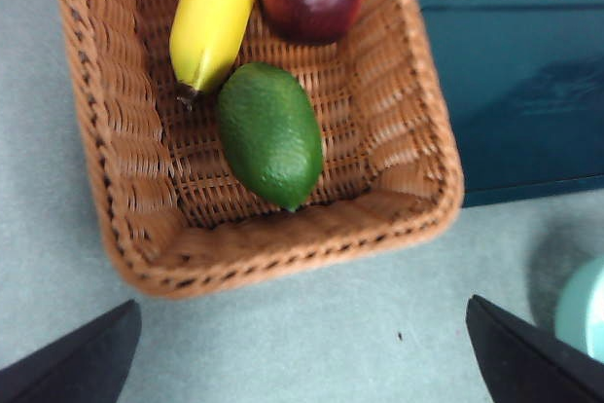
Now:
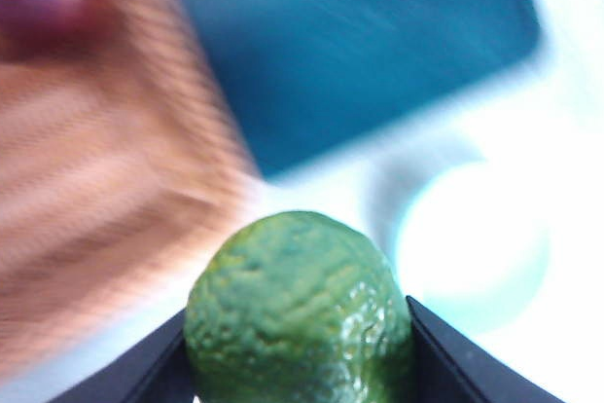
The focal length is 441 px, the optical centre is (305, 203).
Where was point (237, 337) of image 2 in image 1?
moved
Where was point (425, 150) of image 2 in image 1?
[591, 222]
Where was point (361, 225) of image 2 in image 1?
[521, 274]
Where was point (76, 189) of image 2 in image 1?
hidden
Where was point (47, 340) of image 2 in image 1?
[265, 260]
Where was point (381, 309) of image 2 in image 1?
moved
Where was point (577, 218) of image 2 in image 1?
out of view
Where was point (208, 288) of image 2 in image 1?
moved
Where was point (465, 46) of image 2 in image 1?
out of view
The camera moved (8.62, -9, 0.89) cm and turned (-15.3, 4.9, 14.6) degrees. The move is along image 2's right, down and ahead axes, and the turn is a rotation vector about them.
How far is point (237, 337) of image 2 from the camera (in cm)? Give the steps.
In image 1: it moved, so can't triangulate
Estimated depth ≈ 8.2 cm
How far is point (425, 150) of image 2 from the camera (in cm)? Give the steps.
In image 1: (591, 222)
Lens distortion: small
Corrected for the turn = (591, 222) rotated by (15.3, -4.9, -14.6) degrees = (532, 37)
Shift in y = 37 - 150 = -113 px
Pixels from centre = 37 - 203 = -166 px
Depth = (focal length · move down - pixels from centre · move ahead) / shift = (441 · (-9) - (-166) · 0.89) / (-113) = (-3969 - (-147.74)) / (-113) = -3821.26 / (-113) = 33.8 cm
